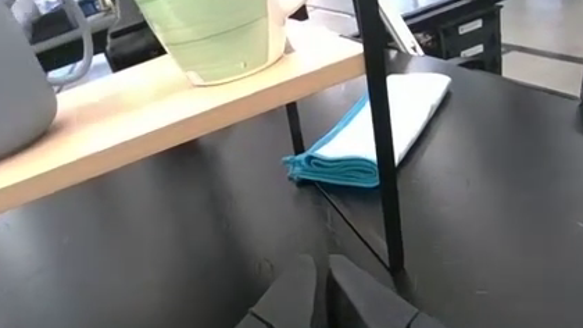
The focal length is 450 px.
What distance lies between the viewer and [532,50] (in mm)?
2653

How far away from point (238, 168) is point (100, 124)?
252 millimetres

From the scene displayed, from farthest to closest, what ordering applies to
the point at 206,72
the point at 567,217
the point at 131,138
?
the point at 567,217, the point at 206,72, the point at 131,138

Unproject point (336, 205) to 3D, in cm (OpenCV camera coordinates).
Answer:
(3.8, 3.6, 38.7)

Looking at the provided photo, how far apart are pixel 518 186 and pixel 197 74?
0.819 ft

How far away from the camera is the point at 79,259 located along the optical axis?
422 mm

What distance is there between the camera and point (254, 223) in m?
0.40

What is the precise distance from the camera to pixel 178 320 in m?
0.31

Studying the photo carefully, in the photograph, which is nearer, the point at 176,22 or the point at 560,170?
the point at 176,22

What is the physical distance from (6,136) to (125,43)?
1.404 ft

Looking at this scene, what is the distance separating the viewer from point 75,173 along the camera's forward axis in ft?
0.71

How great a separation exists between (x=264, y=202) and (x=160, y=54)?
0.34 m

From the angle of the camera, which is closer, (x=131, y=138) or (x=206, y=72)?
(x=131, y=138)

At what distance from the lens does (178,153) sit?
1.915ft

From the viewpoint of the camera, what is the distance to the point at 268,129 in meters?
0.57

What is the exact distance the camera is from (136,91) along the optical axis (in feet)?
0.98

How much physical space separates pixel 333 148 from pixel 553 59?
98.60 inches

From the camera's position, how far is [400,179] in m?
0.39

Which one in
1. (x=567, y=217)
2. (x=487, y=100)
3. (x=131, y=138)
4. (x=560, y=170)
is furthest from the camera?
(x=487, y=100)

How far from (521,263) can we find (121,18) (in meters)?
0.59

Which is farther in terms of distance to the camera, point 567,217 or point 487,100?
point 487,100

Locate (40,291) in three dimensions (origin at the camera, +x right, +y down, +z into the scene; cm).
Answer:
(-22.7, 11.5, 39.1)

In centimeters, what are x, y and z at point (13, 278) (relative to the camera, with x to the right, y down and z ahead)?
(-27.4, 11.2, 42.4)
